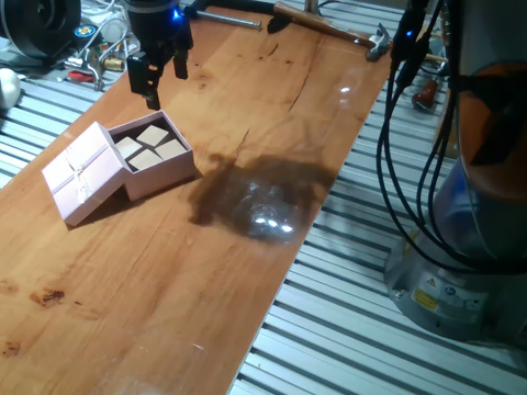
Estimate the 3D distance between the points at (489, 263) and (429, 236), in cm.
8.1
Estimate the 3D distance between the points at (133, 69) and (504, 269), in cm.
57.9
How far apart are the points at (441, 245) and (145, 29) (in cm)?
50.9
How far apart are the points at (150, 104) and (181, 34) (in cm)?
12.9
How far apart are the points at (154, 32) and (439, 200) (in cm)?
46.3
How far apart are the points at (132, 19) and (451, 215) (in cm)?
51.9
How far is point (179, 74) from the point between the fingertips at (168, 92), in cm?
4.4
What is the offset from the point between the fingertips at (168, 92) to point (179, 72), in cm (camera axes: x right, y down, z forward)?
1.6, -3.7, 1.9
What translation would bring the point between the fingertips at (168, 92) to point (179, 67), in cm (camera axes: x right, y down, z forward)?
1.7, -4.4, 1.0
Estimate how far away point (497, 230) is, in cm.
65.0
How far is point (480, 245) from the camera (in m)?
0.654
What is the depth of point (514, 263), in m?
0.657
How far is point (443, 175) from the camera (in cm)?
70.7
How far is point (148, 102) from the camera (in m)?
0.792
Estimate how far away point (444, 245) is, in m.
0.682
